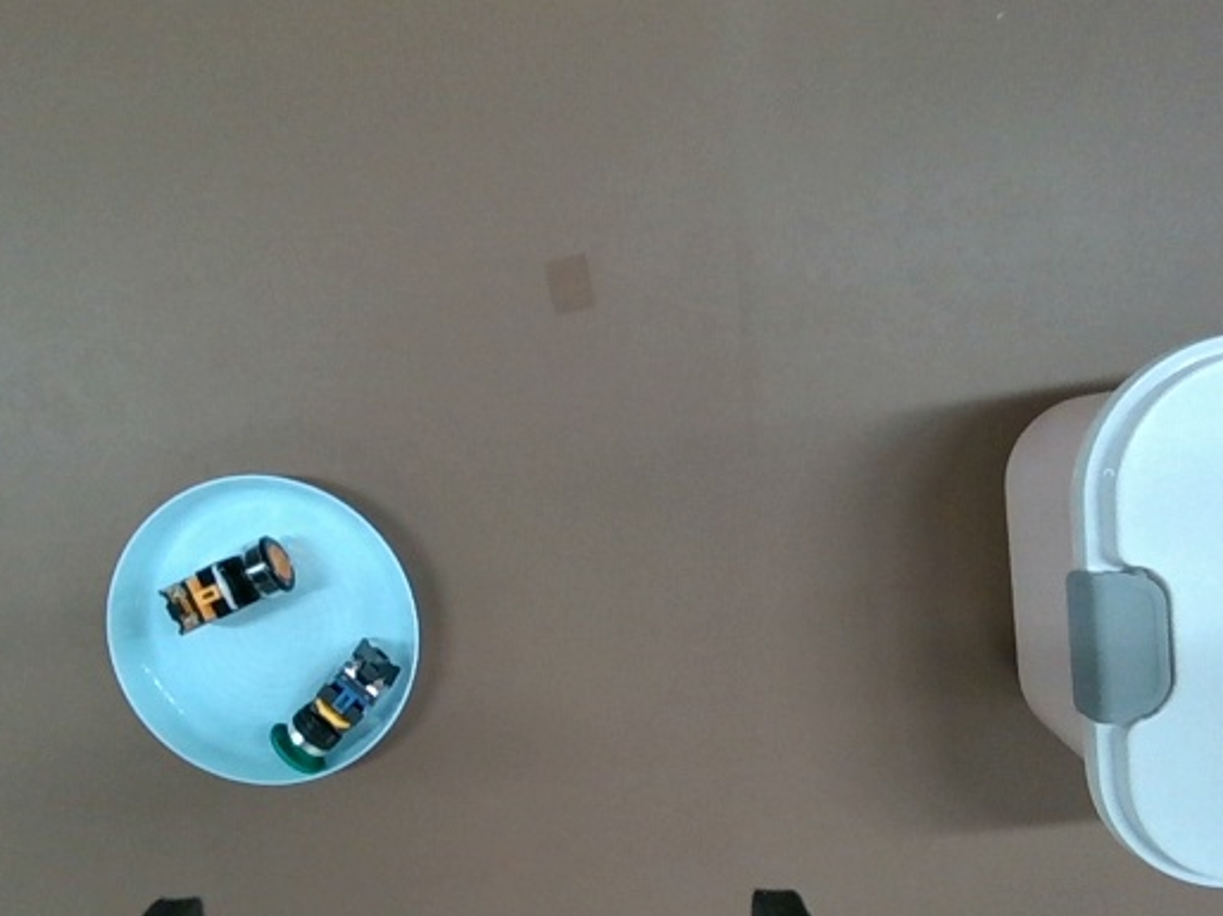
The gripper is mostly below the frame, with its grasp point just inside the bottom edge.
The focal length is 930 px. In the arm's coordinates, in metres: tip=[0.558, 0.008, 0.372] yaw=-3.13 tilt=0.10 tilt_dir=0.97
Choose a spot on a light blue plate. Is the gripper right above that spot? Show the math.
Light blue plate: at (210, 688)
Where the gripper would land: (561, 560)
Error right in the picture ≈ -0.215 m
Error up in the picture ≈ -0.076 m
Picture right, in the arm's axes = (cos(yaw), sin(yaw)) = (cos(-3.13), sin(-3.13)) = (-1.000, -0.012)
Picture up, in the arm's axes = (-sin(yaw), cos(yaw)) = (0.012, -1.000)
Move = error right * picture right + error up * picture up = -0.215 * (-1.000, -0.012) + (-0.076) * (0.012, -1.000) = (0.214, 0.079) m
Goal = tip + move = (0.558, 0.008) + (0.214, 0.079) = (0.772, 0.087) m
Length of the move = sqrt(0.214^2 + 0.079^2) = 0.228 m
Lined up (within 0.02 m)? 0.228 >= 0.02, so no
